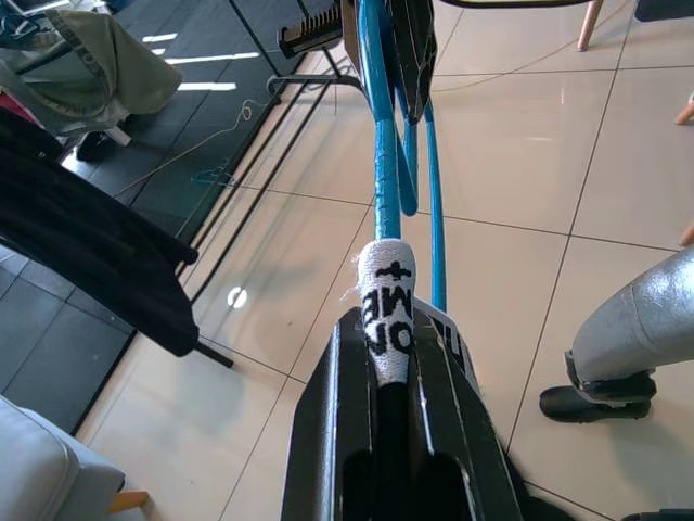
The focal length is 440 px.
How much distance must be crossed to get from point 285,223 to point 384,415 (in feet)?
4.424

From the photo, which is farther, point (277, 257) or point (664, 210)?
point (277, 257)

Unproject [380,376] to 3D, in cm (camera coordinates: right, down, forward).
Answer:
(0.5, 2.0, 7.5)

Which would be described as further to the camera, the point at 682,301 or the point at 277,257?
the point at 277,257

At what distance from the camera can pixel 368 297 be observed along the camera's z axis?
0.082 m

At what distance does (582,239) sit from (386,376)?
1053mm

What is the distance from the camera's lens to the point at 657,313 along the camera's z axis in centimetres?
40.3

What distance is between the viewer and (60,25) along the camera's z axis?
0.861m

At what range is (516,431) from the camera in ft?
2.814

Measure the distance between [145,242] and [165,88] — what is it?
36.7 centimetres

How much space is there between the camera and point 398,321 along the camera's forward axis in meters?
0.079

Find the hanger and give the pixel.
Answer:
(380, 142)

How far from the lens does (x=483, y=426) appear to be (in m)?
0.066

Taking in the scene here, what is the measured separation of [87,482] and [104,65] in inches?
34.66

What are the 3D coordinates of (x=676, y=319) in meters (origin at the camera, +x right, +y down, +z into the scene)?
(0.290, 0.054, 0.384)

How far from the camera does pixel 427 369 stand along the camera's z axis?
0.074 metres

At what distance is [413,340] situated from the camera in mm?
79
